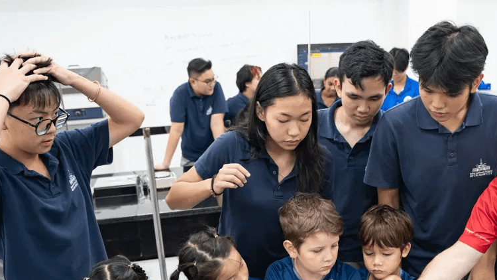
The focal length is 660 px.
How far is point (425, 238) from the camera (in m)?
2.197
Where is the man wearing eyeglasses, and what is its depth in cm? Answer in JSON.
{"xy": [195, 114], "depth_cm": 453.5}
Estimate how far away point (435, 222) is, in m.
2.171
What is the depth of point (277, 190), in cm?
210.5
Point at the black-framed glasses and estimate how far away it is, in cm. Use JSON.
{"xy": [46, 122], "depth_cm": 177.6}
